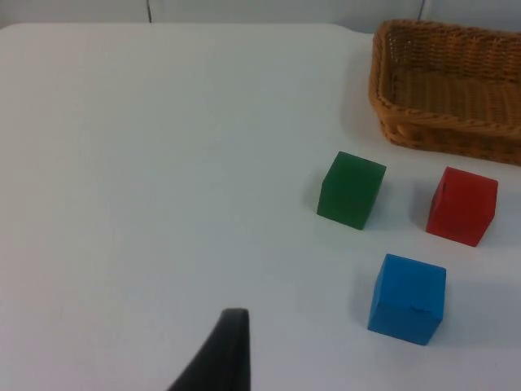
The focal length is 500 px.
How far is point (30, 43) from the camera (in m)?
0.689
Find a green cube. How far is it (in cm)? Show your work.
Pixel: (352, 182)
Endpoints: (338, 222), (360, 158)
Span in the image = √((360 − 338)² + (222 − 158)²) = 68 px
True span ≈ 6.7 cm
Distance = focal length × true span ÷ span in the image = 500 × 6.7 ÷ 68 = 49.3 cm
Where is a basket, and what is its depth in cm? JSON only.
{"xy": [445, 81], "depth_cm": 64.7}
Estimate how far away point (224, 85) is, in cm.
64.6
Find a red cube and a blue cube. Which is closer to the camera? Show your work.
Red cube: at (461, 213), depth ≈ 46.4 cm
Blue cube: at (409, 287), depth ≈ 40.1 cm
Compare the depths: 40.1 < 46.4
Closer: blue cube
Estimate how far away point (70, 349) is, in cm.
40.9
